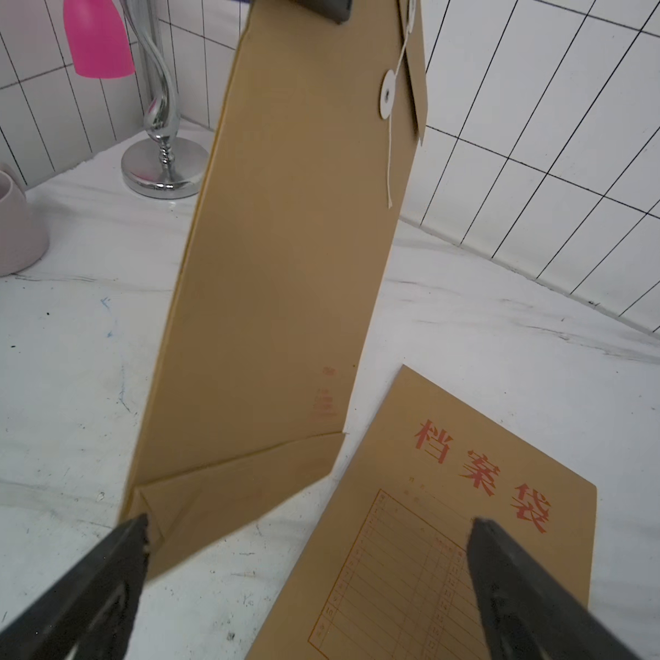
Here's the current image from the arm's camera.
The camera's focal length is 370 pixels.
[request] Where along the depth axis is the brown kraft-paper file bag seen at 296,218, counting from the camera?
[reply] The camera is 15.8 centimetres from the brown kraft-paper file bag seen at 296,218.
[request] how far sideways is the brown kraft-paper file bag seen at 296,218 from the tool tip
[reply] Looks like 0.7 centimetres left.
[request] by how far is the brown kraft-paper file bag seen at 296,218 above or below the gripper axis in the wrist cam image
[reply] Just 5.7 centimetres up.
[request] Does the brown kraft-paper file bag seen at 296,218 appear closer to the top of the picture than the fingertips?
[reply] Yes.
